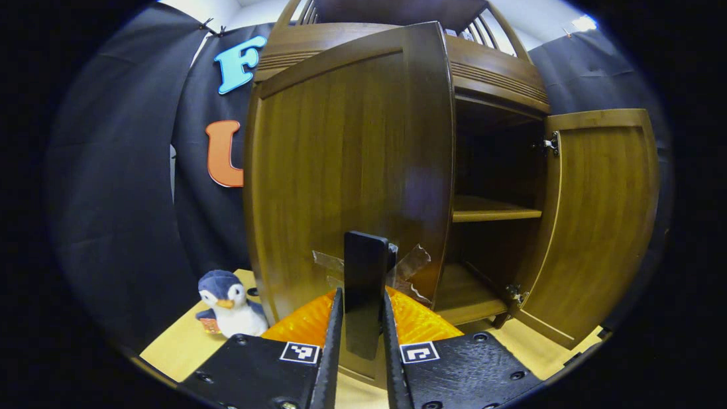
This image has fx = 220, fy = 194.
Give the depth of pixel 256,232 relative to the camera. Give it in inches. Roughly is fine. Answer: 11 inches
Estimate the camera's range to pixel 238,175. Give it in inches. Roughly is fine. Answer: 26 inches
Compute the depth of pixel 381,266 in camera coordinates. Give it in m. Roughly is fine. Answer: 0.12 metres
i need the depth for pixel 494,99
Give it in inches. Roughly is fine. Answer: 11 inches
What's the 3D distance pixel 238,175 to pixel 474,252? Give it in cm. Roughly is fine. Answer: 86 centimetres
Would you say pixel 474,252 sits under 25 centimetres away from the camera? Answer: No
